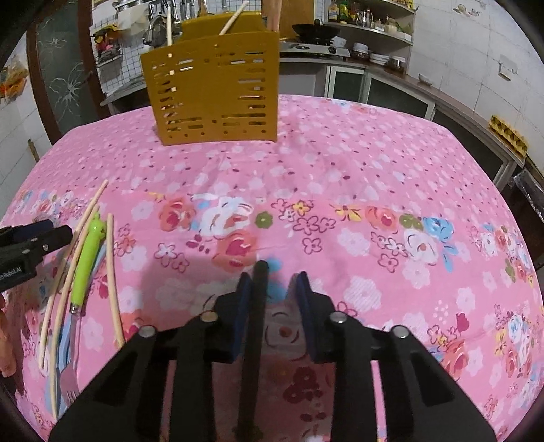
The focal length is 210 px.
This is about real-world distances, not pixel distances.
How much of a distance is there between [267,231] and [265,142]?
0.408 feet

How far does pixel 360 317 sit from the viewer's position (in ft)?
0.362

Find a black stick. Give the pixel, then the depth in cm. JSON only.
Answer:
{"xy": [255, 316], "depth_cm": 11.0}

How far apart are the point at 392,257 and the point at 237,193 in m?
0.134

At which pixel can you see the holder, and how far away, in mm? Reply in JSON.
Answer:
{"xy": [214, 92], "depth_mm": 187}

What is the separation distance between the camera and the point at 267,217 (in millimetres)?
158

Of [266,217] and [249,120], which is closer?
[266,217]

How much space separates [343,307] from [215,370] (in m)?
0.084

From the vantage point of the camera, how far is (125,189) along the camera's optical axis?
0.182 metres

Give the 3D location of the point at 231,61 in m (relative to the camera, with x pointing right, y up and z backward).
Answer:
(-0.041, 0.161, -0.160)

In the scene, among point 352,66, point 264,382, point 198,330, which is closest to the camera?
point 198,330

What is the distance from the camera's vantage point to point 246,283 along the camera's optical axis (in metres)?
0.106

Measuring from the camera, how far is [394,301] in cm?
11.5

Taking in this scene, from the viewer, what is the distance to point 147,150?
0.744ft

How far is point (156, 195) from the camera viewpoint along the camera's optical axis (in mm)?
174

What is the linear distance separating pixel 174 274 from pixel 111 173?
187 millimetres

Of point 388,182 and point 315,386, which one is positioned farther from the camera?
point 388,182

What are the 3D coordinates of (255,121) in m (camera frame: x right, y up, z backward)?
(-0.019, 0.115, -0.217)

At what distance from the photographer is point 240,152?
8.41 inches
